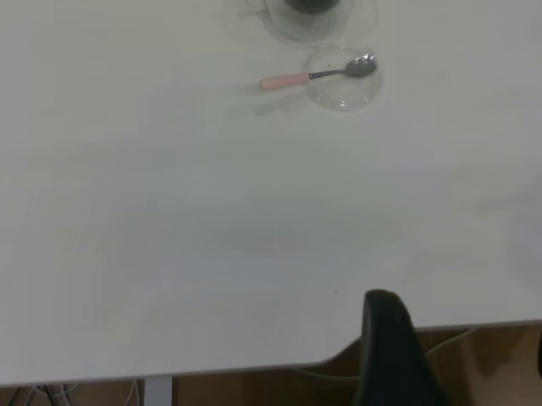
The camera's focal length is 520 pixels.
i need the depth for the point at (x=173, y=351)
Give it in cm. 45.4cm
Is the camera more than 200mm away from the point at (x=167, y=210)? yes
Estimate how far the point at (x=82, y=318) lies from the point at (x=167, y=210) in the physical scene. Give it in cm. 12.5cm
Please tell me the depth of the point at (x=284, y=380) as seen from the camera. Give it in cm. 117.5cm
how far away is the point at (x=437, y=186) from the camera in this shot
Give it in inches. 21.0in
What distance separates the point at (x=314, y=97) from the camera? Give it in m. 0.575m
